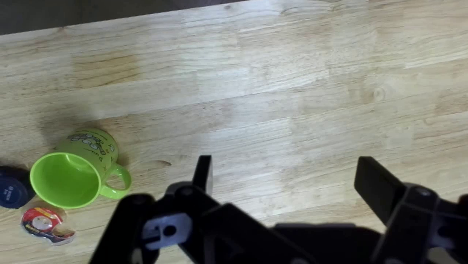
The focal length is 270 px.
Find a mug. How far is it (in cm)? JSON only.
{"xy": [72, 171], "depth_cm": 42.4}
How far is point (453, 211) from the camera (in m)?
0.11
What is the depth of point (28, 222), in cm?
45.4
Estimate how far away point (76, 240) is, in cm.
50.3
